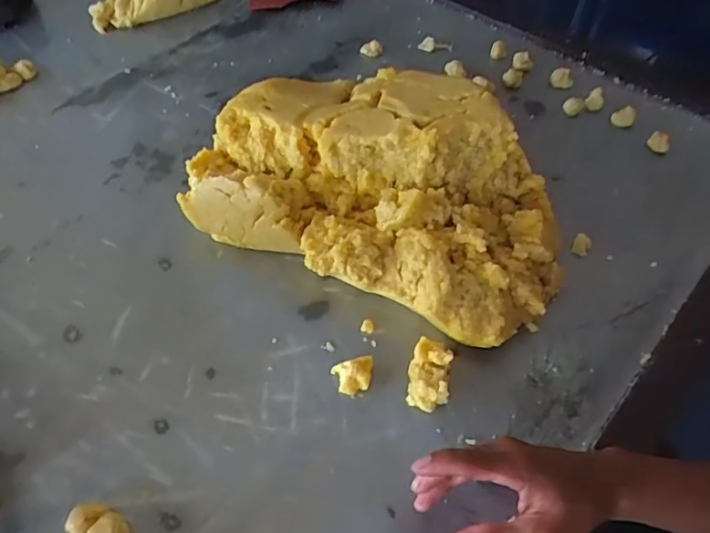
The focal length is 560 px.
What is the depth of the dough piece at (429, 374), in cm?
44.5
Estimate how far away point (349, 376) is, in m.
0.441
